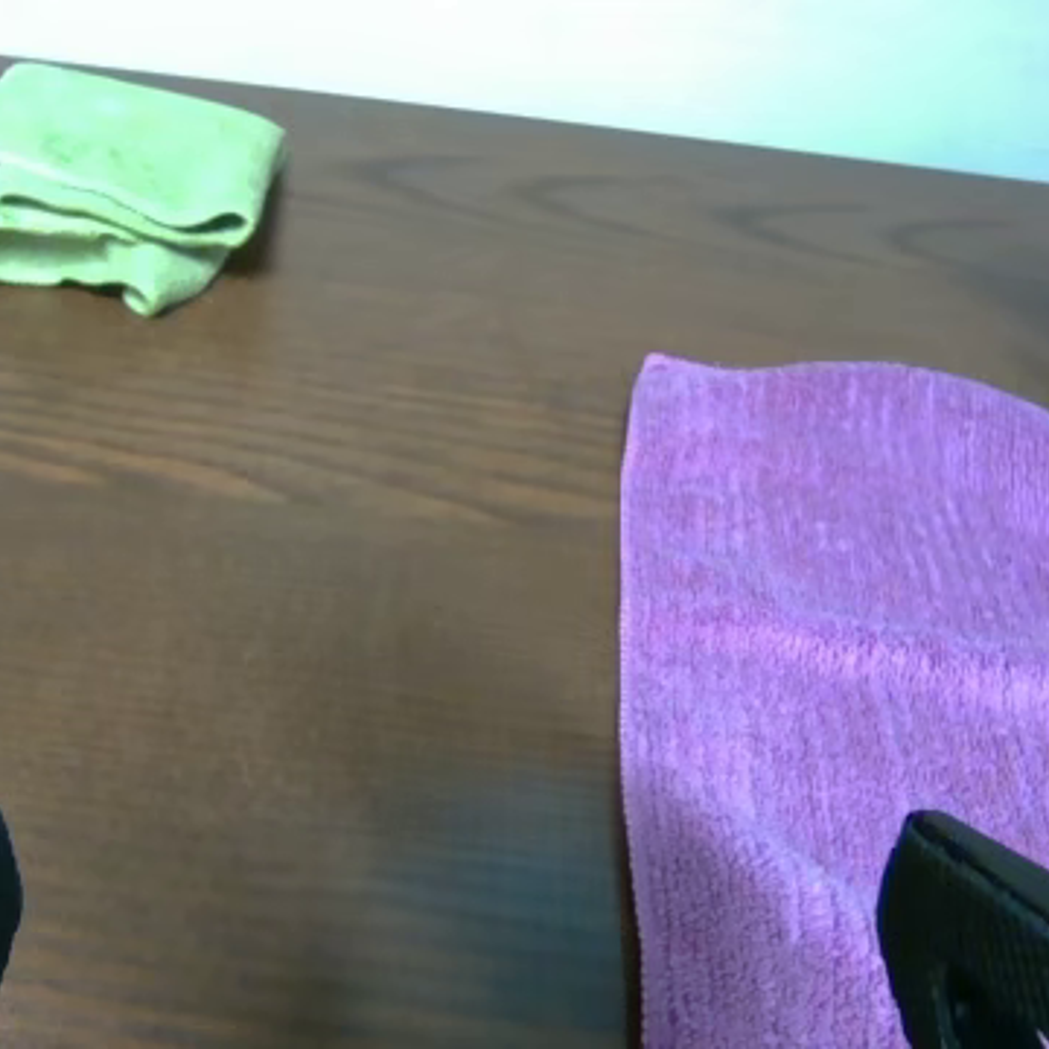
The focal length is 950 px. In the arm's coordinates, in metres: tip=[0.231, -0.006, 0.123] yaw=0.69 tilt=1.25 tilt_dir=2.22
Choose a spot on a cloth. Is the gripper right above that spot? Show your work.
Cloth: at (954, 625)
Going straight down, the gripper lands: below the picture
Gap right in the picture ≈ 0.186 m
Gap up in the picture ≈ 0.156 m
Picture right, in the arm's axes = (cos(yaw), sin(yaw)) = (cos(0.69), sin(0.69)) = (0.771, 0.637)
Picture up, in the arm's axes = (-sin(yaw), cos(yaw)) = (-0.637, 0.771)
Move = gap right * picture right + gap up * picture up = 0.186 * (0.771, 0.637) + 0.156 * (-0.637, 0.771) = (0.044, 0.239) m
Goal = tip + move = (0.231, -0.006) + (0.044, 0.239) = (0.275, 0.233) m
Length of the move = sqrt(0.044^2 + 0.239^2) = 0.243 m
Lined up (within 0.02 m)? 0.243 >= 0.02, so no
